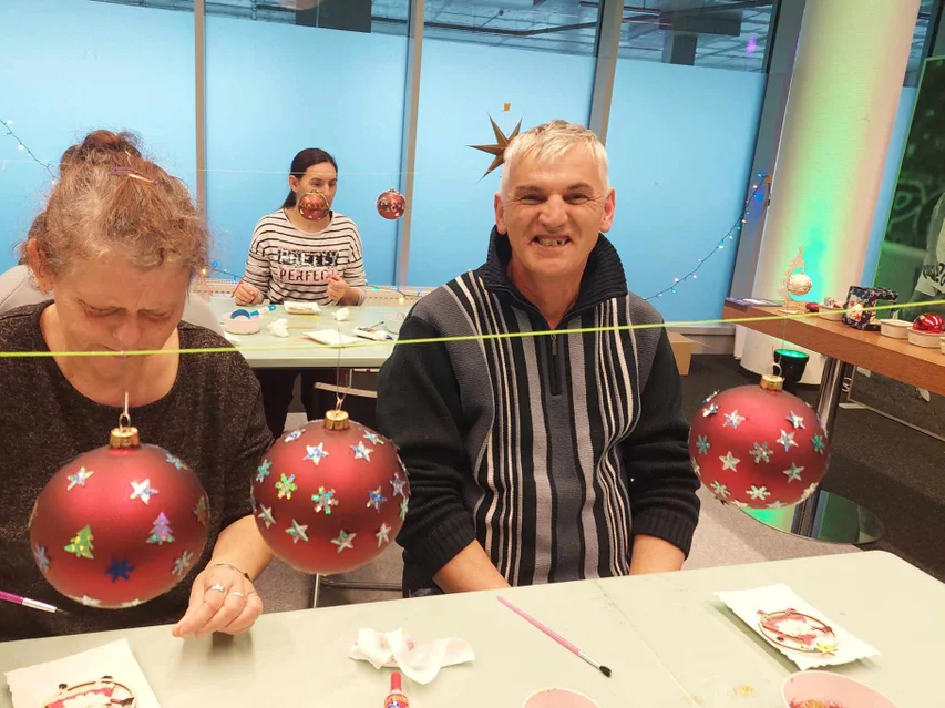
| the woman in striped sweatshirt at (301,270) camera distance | 10.0 feet |
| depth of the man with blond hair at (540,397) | 5.4 feet |
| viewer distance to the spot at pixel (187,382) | 4.8 feet |
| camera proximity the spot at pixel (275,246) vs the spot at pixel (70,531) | the spot at pixel (70,531) |
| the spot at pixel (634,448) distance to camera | 5.6 feet |
